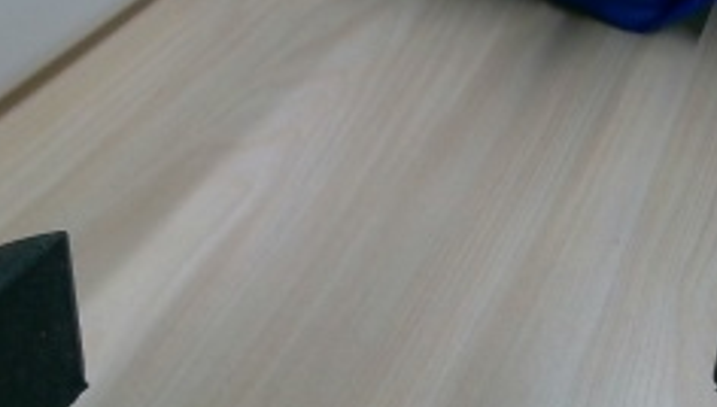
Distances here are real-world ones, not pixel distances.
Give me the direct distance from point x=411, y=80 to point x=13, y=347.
Around 8.6 inches.
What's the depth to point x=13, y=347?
Around 2.9 inches.
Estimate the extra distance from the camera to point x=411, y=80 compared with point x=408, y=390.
Around 3.2 inches.
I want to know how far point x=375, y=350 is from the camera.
Around 7.8 inches.
